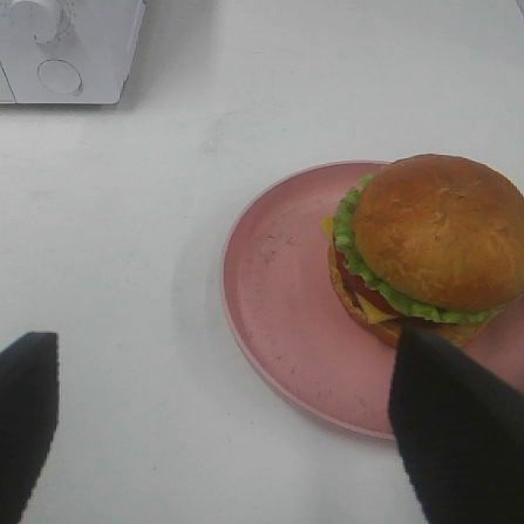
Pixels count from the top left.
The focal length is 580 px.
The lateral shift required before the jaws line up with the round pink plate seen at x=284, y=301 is 0.045 m to the right.
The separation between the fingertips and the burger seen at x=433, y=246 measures 0.221 m.
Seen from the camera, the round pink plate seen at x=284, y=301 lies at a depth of 0.392 m.
